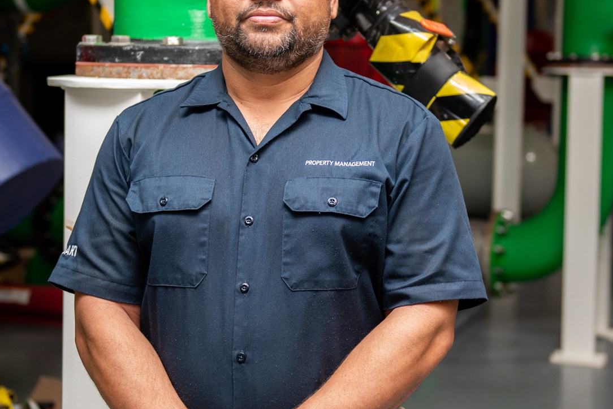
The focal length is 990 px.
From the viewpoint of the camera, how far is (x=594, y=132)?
4.47m

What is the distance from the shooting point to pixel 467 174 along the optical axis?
21.1 feet

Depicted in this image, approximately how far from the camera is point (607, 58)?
14.6 feet

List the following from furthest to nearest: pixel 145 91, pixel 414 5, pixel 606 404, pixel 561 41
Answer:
1. pixel 414 5
2. pixel 561 41
3. pixel 606 404
4. pixel 145 91

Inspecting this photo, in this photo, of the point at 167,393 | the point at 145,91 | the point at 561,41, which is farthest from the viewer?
the point at 561,41

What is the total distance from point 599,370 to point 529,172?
244 centimetres

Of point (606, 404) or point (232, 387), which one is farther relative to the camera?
point (606, 404)

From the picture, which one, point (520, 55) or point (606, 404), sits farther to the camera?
point (520, 55)

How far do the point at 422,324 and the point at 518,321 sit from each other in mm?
4050

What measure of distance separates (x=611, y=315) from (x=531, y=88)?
3.49 metres

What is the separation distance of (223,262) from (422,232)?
0.31 metres

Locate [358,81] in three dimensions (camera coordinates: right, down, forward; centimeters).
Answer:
(9, -20, 163)

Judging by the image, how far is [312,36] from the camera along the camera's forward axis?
1.55m

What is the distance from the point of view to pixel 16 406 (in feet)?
10.9

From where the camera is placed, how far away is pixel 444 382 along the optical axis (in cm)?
434

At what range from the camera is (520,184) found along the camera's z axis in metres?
6.70

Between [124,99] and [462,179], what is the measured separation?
4626mm

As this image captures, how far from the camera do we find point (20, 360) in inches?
175

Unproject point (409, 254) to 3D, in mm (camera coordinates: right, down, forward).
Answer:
(156, 76, 1504)

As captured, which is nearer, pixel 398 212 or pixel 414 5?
pixel 398 212

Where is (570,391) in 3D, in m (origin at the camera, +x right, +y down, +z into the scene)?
(1.11, 0.78, 4.22)

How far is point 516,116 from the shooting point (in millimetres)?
5552

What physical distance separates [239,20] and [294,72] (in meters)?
0.13
